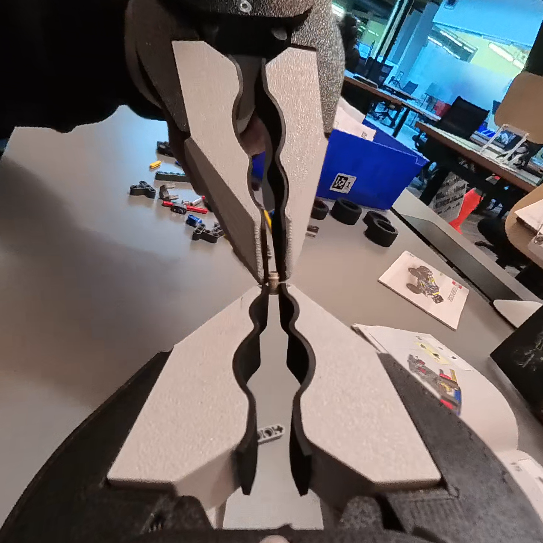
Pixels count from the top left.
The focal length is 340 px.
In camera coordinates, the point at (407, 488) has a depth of 5.8 cm.
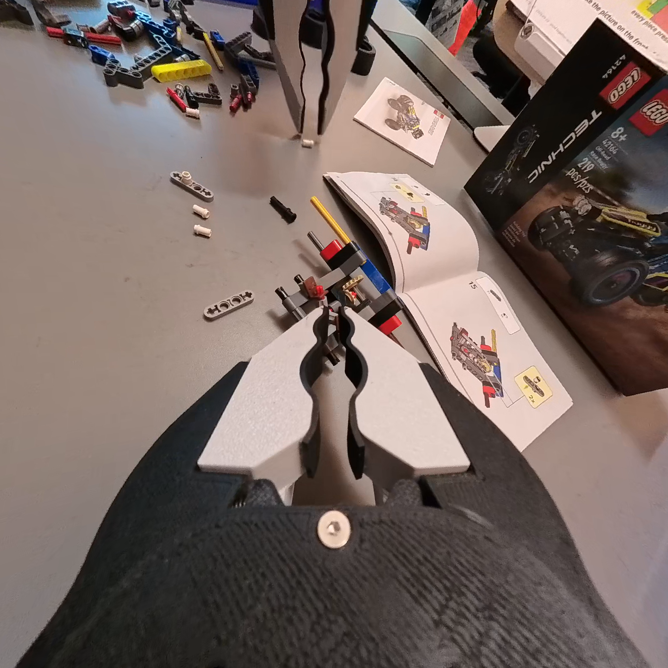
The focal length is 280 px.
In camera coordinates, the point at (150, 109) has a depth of 21.8 cm.
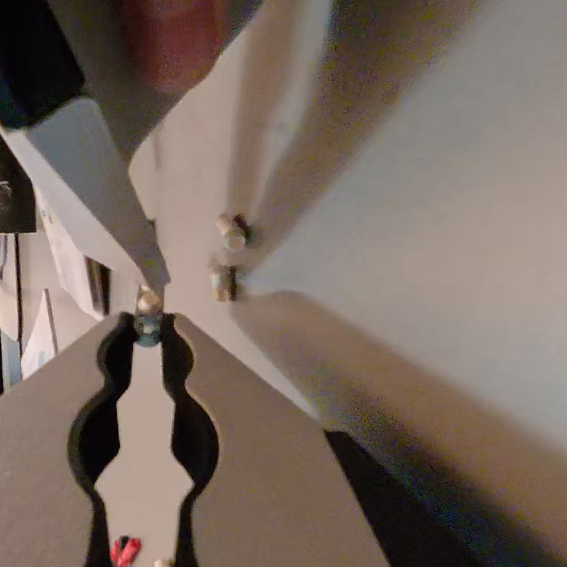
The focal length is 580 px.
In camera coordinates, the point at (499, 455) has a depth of 9.0 cm.
